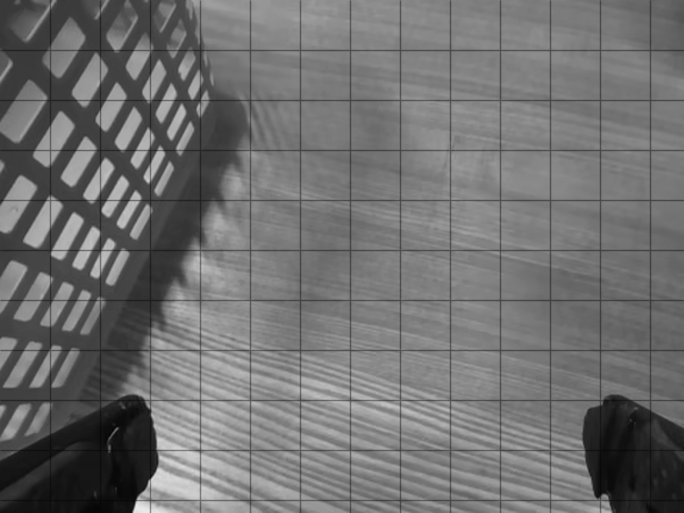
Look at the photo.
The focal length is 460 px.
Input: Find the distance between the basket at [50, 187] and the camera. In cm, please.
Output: Its depth is about 23.0 centimetres.
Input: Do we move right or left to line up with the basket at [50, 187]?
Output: Should be left.
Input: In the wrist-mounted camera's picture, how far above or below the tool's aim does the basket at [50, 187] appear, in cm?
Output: Moving 0.3 centimetres up aligns it.
